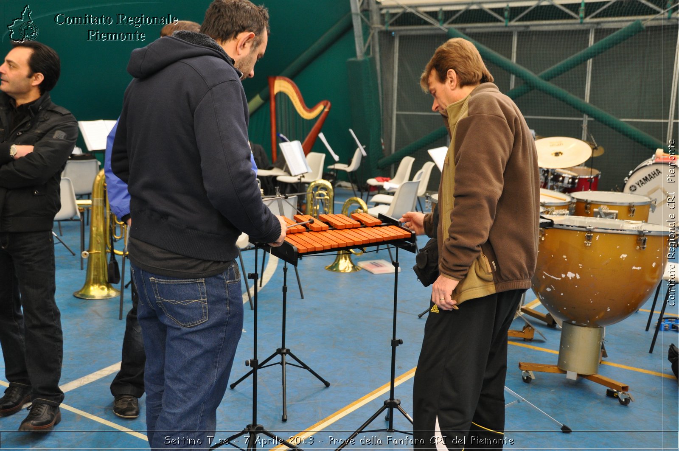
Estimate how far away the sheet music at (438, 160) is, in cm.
502.0
